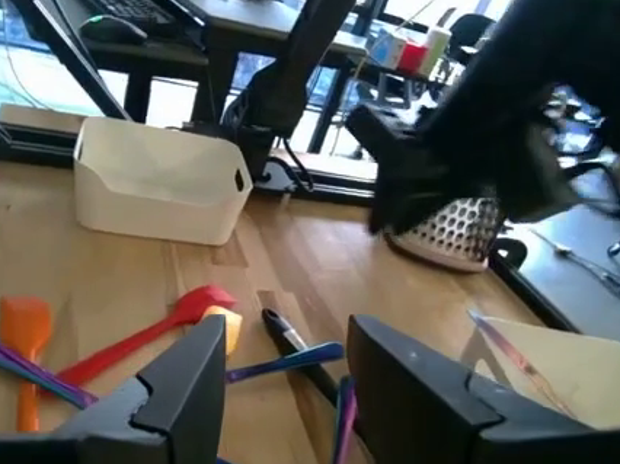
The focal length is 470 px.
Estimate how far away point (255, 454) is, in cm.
35.7
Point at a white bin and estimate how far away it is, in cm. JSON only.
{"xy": [160, 181], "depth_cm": 62.8}
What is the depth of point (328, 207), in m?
0.740
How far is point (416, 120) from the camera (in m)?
0.331
